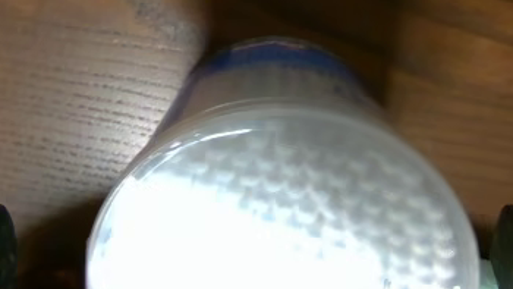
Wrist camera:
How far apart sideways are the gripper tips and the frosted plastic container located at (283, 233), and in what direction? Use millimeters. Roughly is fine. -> For the frosted plastic container: 7 millimetres right.
